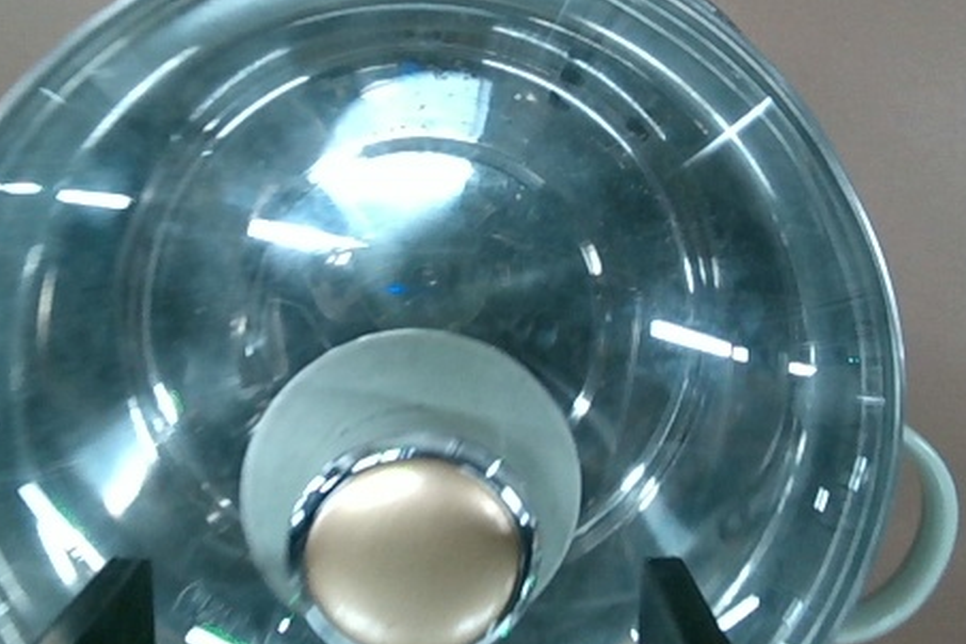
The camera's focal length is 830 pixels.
The breadth of the tan knob is about 0.036 m.
